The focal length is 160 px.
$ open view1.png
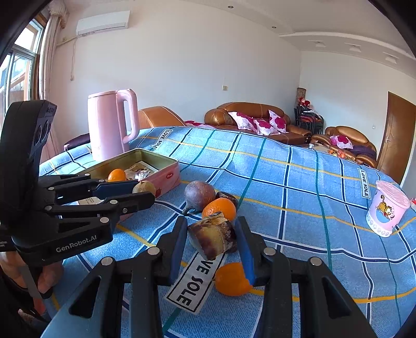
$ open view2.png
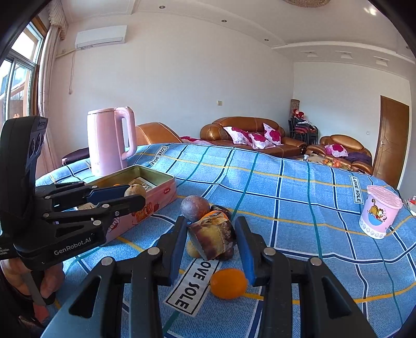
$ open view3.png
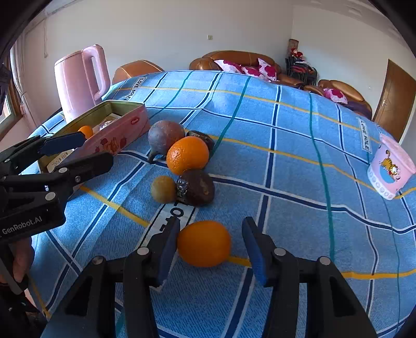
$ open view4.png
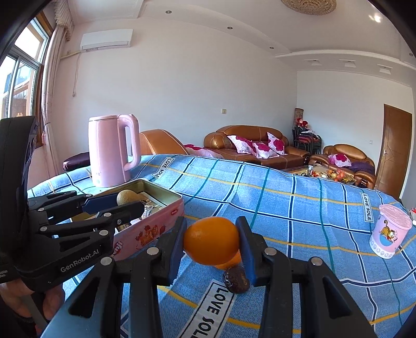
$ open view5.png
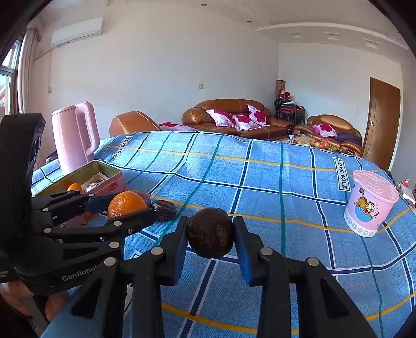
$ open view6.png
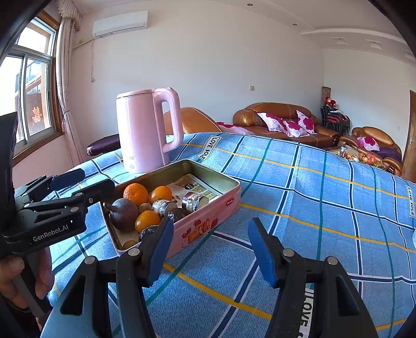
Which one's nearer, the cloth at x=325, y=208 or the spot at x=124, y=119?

The cloth at x=325, y=208.

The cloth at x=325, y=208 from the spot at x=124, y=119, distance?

1.6 feet.

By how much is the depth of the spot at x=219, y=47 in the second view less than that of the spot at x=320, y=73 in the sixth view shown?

1.5 feet.

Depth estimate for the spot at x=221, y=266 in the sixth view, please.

0.5 feet.

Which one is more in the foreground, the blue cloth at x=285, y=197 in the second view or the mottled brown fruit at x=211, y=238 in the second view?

The mottled brown fruit.

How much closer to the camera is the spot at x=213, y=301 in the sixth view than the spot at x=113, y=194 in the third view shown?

0.1 feet.

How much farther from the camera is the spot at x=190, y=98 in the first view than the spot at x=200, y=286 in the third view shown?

7.2 feet.

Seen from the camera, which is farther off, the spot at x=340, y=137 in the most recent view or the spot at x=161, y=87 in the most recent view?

The spot at x=340, y=137 in the most recent view.

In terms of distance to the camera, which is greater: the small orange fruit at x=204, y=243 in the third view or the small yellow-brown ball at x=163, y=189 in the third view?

The small yellow-brown ball.

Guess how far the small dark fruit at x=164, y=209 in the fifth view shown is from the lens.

0.7 feet.

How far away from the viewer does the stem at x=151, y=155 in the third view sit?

0.6 feet.

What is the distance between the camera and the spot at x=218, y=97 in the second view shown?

8.5 feet.

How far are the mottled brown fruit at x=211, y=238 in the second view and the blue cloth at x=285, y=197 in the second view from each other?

0.9 feet.

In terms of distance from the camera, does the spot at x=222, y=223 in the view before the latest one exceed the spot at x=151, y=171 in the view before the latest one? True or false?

False.

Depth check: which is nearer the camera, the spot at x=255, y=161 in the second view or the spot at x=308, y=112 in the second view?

The spot at x=255, y=161 in the second view.

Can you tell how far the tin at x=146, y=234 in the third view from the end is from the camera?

0.7 feet.

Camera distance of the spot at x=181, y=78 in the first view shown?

6.8 feet.

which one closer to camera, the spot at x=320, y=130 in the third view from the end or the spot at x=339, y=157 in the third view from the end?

The spot at x=339, y=157 in the third view from the end.

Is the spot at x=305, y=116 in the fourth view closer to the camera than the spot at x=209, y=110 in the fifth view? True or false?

False.

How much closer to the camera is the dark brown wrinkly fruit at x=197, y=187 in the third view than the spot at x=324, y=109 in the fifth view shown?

8.7 feet.

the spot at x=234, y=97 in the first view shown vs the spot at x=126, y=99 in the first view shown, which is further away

The spot at x=234, y=97 in the first view shown.

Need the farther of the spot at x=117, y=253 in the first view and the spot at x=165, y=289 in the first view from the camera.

The spot at x=117, y=253 in the first view.

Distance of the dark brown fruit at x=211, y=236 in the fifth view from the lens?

0.3 feet.

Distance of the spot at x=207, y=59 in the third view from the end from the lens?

7.1 feet.

